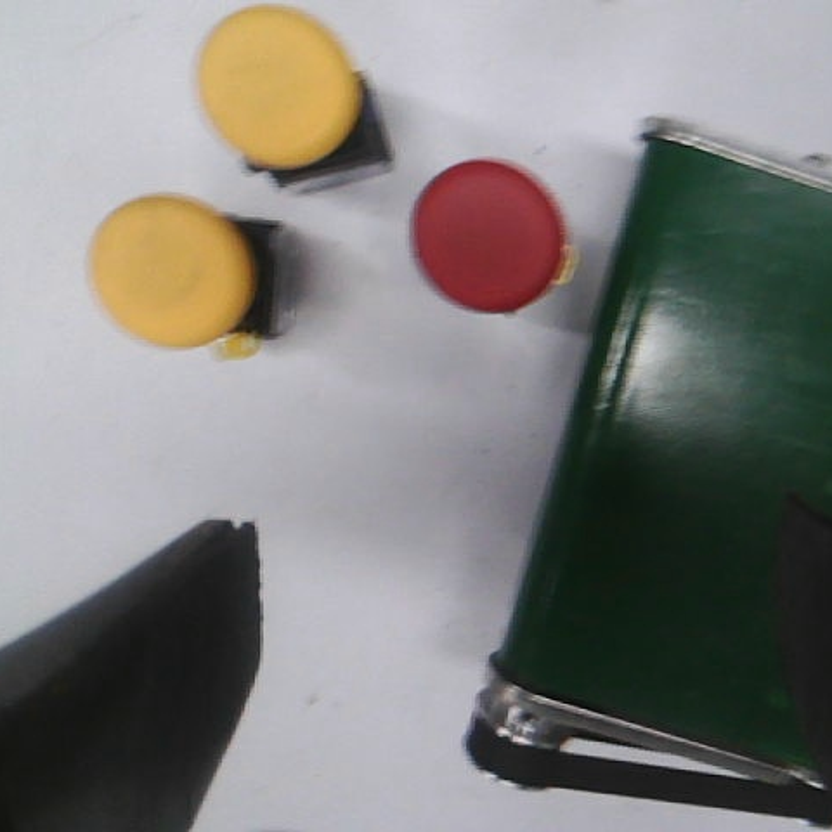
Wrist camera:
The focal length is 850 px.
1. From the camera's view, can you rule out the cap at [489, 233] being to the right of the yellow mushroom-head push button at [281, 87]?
no
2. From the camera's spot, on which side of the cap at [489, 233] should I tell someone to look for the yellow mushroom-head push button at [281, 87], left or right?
left
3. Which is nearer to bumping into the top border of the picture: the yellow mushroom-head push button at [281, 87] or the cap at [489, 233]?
the yellow mushroom-head push button
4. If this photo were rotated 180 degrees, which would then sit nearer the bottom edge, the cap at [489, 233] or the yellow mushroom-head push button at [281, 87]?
the yellow mushroom-head push button
